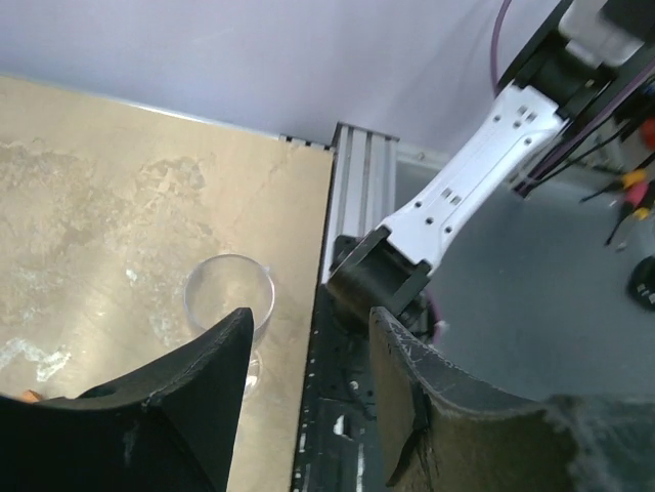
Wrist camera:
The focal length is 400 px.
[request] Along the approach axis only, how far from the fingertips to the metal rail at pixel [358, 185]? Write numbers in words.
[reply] fifteen inches
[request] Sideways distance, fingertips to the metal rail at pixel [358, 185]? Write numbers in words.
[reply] two inches to the right
